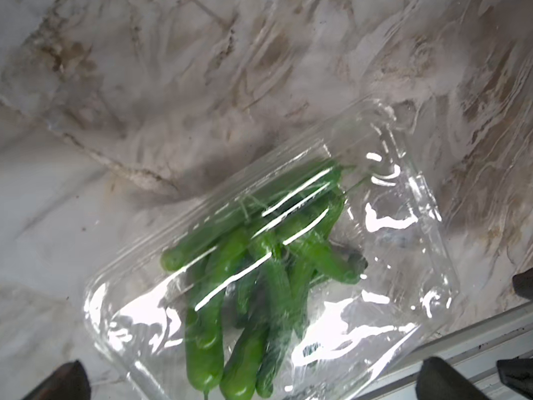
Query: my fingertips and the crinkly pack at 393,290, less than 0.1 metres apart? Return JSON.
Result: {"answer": false}
